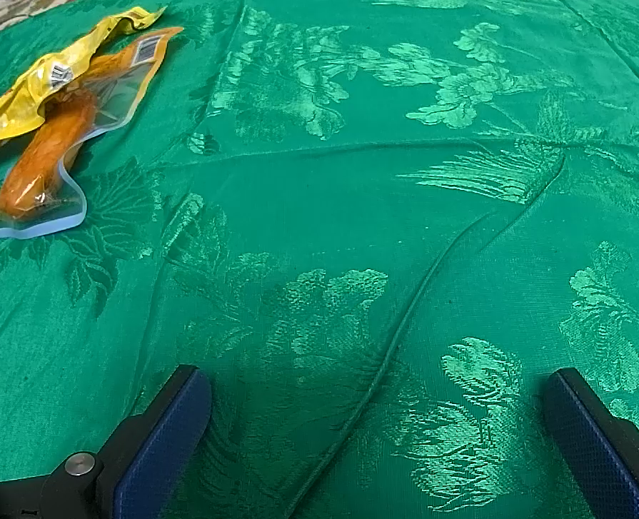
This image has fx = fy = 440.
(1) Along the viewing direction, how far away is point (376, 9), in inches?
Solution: Its depth is about 10.4 inches.
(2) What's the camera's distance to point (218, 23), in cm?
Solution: I'd say 27.4 centimeters.
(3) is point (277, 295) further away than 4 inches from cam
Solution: Yep
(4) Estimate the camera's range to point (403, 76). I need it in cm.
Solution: 20.7 centimeters from the camera.
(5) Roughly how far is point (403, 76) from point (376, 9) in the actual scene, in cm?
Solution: About 9.6 centimeters apart.
